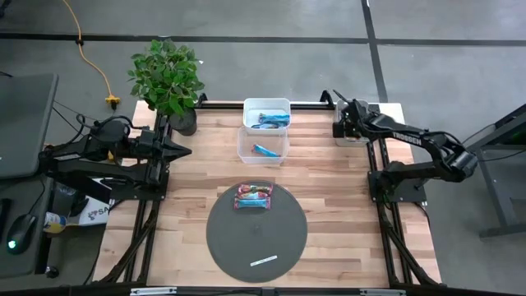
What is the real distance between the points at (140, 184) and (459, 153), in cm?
97.5
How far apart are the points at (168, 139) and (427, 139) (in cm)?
69.6
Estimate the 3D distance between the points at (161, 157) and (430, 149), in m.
0.717
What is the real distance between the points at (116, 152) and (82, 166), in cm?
26.0
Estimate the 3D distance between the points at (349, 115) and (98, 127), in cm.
74.8
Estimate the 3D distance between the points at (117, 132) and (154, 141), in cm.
9.8
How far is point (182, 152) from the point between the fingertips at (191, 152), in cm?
2.3
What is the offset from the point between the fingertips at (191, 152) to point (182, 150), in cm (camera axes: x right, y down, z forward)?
-2.0, -0.7, -1.0
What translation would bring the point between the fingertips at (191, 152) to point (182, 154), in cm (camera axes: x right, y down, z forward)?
-2.1, 0.7, -1.3
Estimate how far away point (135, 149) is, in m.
0.685
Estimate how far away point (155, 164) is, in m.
0.703
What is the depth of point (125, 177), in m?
0.893
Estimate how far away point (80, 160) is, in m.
0.852
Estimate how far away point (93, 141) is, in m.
0.682
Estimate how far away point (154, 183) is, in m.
0.692
